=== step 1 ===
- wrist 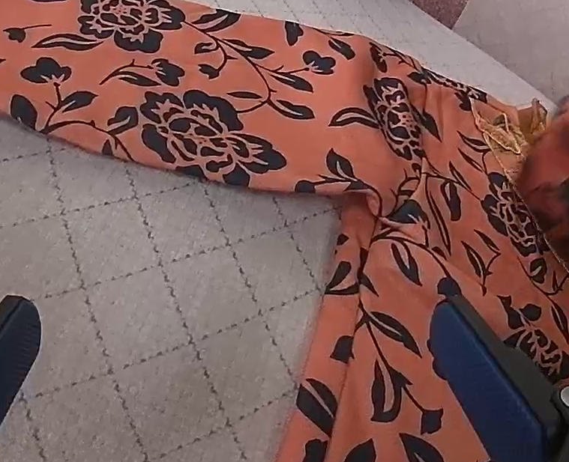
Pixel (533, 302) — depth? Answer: 0.272 metres
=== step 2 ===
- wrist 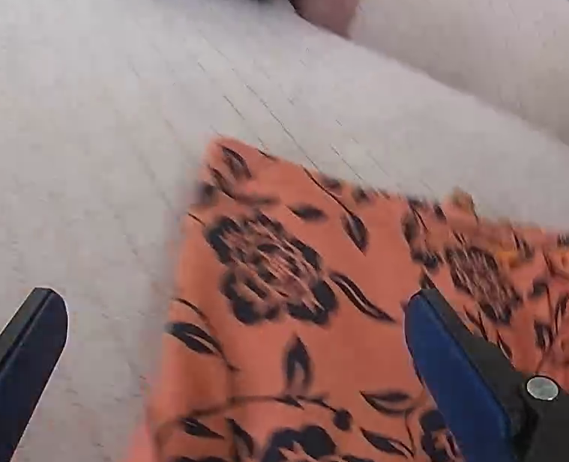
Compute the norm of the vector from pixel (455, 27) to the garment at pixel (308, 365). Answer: 0.583 metres
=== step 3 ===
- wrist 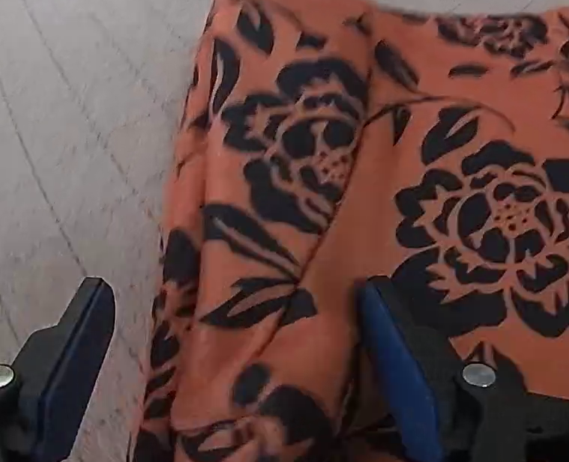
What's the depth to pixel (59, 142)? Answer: 0.185 metres
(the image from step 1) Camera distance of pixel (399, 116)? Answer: 0.293 metres
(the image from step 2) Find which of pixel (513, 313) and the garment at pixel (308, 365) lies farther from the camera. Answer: pixel (513, 313)
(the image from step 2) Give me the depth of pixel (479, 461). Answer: 0.076 metres
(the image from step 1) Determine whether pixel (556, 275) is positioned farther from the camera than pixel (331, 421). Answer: yep
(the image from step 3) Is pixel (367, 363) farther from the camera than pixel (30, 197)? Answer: nope
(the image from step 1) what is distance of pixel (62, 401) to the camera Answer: 0.141 metres
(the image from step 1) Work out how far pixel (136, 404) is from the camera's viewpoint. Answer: 0.153 metres
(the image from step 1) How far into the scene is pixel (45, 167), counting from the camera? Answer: 0.186 metres
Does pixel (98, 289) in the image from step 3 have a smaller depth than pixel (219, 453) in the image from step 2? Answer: yep
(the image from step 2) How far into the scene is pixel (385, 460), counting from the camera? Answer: 0.195 metres
